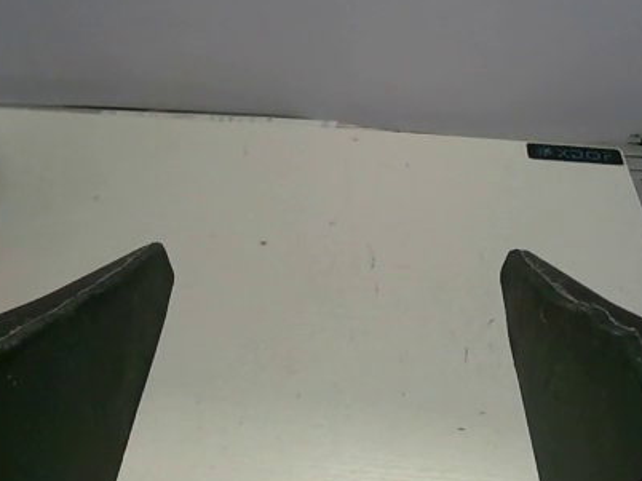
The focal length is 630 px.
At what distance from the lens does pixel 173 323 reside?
56.7 cm

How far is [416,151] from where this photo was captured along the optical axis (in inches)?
29.09

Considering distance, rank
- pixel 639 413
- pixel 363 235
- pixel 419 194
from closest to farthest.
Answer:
1. pixel 639 413
2. pixel 363 235
3. pixel 419 194

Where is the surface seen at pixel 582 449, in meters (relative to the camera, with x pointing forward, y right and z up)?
(0.098, 0.041, -0.033)

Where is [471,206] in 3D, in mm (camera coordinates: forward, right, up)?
(660, 162, 36)

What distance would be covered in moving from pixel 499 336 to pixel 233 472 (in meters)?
0.240

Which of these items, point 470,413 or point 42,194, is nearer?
point 470,413

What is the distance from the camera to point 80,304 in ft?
0.355

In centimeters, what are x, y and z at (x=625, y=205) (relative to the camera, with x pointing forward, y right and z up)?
(64.9, 32.6, 3.7)

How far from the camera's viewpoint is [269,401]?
502 millimetres

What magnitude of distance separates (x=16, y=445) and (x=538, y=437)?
0.090 m

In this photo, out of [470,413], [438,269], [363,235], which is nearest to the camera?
[470,413]

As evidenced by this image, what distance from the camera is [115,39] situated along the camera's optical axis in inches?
31.49

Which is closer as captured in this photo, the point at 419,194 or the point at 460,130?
the point at 419,194

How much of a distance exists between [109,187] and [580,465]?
0.682 metres

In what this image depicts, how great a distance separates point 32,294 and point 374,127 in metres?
0.447

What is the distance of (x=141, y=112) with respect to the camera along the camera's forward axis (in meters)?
0.835

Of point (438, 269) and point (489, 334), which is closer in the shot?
point (489, 334)

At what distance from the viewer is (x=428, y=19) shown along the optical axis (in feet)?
2.306

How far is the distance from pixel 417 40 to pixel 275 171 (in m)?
0.229

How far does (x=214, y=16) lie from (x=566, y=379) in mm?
731

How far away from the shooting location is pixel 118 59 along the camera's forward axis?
32.29 inches

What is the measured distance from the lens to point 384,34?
72.6cm
